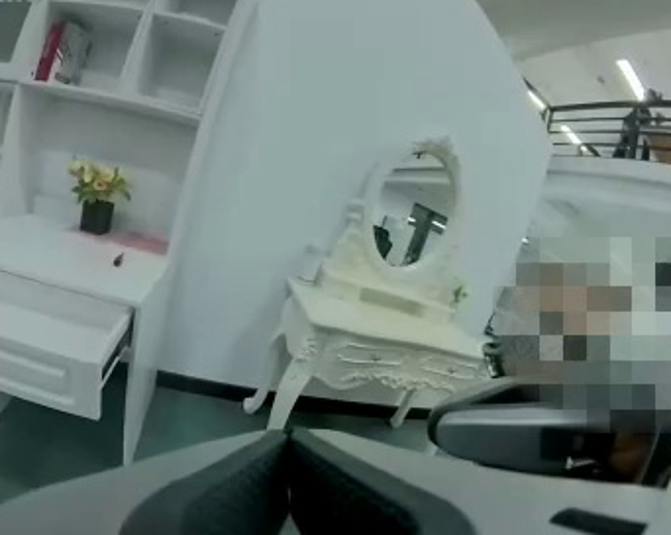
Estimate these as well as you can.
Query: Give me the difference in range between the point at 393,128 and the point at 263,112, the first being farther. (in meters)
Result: 0.21 m.
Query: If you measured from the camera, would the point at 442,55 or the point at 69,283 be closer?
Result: The point at 69,283.
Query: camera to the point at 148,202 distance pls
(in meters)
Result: 1.09 m.
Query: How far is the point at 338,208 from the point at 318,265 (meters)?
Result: 0.29 m.
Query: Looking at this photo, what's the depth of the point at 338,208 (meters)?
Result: 1.40 m.
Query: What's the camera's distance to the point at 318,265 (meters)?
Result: 1.35 m.
